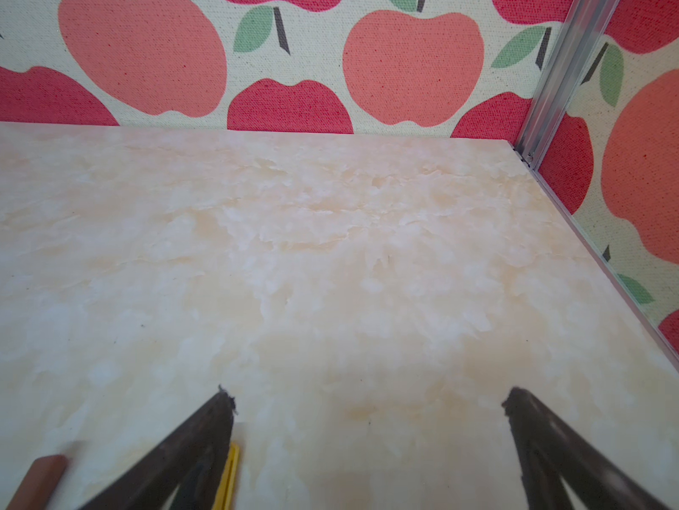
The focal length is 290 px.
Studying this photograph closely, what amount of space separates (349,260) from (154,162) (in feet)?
0.852

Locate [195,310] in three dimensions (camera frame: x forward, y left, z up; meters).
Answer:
(0.216, 0.100, -0.036)

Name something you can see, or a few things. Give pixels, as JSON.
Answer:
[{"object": "yellow cap", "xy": [231, 468]}]

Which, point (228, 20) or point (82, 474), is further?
point (228, 20)

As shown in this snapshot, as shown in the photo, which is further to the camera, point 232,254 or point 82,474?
point 232,254

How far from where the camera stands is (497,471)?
0.476ft

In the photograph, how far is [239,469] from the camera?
0.154 metres

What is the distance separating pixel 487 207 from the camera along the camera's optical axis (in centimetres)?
28.5

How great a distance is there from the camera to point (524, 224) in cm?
26.7

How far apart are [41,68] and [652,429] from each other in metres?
0.693

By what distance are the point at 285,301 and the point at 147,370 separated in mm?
88

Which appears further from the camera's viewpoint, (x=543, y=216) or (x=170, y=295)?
(x=543, y=216)

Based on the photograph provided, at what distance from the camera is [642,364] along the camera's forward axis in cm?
17.4

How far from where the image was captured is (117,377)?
18.8 centimetres

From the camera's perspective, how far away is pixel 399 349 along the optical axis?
19.0 cm

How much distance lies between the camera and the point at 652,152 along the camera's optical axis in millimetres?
238

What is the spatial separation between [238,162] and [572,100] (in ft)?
1.431

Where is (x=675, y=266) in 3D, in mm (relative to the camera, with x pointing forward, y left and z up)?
(220, -298, -10)
